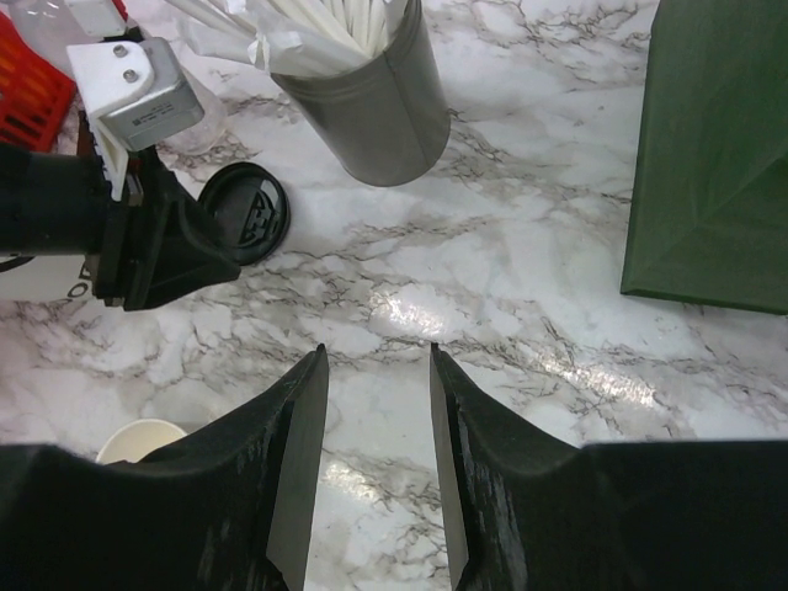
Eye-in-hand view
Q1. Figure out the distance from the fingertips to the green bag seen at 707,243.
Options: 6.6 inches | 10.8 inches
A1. 6.6 inches

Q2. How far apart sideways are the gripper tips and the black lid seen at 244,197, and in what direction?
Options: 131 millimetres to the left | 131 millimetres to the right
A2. 131 millimetres to the left

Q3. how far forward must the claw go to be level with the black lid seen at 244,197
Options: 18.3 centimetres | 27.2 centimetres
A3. 27.2 centimetres

